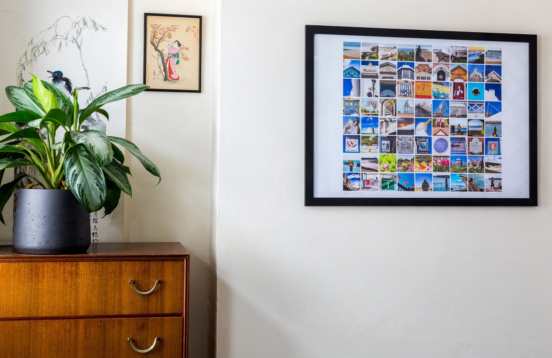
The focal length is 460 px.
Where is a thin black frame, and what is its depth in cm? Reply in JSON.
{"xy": [412, 200], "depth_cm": 156.6}
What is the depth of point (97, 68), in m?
1.709
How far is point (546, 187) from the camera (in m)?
1.630
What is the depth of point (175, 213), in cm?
175.6
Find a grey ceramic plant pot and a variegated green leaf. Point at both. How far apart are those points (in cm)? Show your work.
Grey ceramic plant pot: pixel (50, 222), depth ≈ 133.6 cm
Variegated green leaf: pixel (111, 98), depth ≈ 138.0 cm
Offset in the image plane ≈ 39.9 cm
Depth offset = 138.0 - 133.6 = 4.4 cm
Straight-line distance = √(offset in the image plane² + depth offset²) = √(39.9² + 4.4²) = 40.1 cm
